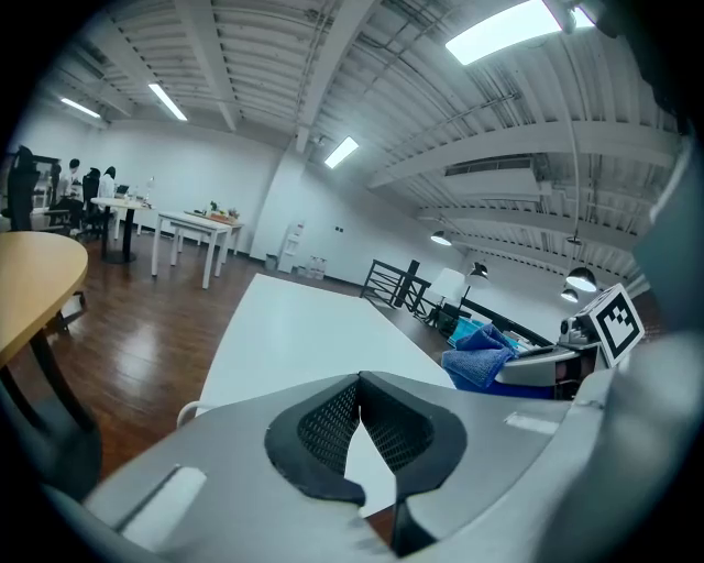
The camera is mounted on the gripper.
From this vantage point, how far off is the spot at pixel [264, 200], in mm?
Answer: 3233
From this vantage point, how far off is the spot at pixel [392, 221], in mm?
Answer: 4451
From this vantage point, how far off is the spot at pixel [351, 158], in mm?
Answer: 3227
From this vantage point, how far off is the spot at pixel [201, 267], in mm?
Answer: 2069
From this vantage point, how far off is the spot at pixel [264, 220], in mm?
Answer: 3260
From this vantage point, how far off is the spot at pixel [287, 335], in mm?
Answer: 379
